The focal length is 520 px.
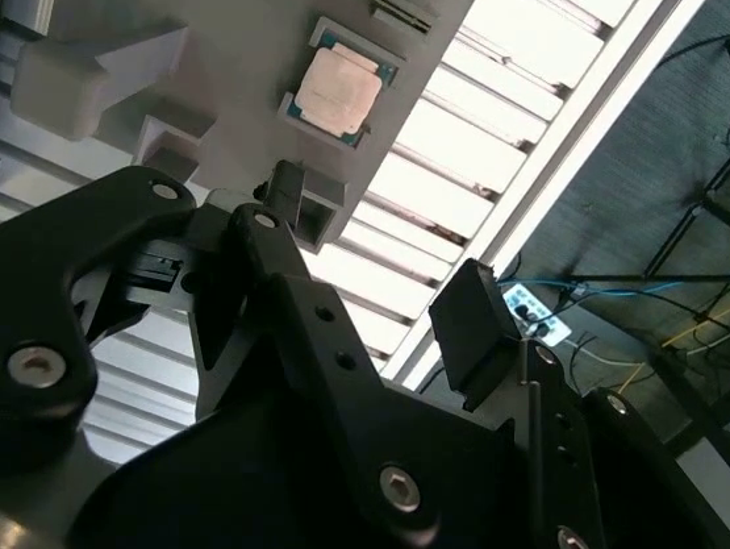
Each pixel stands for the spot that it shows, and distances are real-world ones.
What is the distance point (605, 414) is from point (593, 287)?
131.1 centimetres

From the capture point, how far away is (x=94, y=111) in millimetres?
194

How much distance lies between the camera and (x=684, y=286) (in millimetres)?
1373

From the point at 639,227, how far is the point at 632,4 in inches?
44.29

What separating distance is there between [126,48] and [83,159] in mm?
151

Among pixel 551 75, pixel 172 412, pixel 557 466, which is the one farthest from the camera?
pixel 172 412

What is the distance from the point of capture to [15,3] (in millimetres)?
295

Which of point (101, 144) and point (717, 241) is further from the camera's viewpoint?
point (717, 241)

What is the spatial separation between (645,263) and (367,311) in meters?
1.189

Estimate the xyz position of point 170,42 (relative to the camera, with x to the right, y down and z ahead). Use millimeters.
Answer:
(-110, -130, 284)

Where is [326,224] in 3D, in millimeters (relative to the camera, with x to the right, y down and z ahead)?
(-24, -31, 326)

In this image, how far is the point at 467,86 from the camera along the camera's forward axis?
327 mm

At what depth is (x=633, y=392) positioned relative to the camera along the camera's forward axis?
1.579 m

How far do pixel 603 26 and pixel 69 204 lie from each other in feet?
1.087

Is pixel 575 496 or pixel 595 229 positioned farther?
pixel 595 229

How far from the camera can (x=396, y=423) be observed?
0.072m

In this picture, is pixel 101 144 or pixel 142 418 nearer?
pixel 101 144

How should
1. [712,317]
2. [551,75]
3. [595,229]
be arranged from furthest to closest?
[712,317] > [595,229] > [551,75]

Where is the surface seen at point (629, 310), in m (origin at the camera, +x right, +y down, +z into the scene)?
(0.700, 0.094, 1.402)

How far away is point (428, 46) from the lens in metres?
0.307

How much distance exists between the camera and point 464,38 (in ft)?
1.026

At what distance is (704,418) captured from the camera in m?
1.268

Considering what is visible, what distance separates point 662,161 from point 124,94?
1278 mm
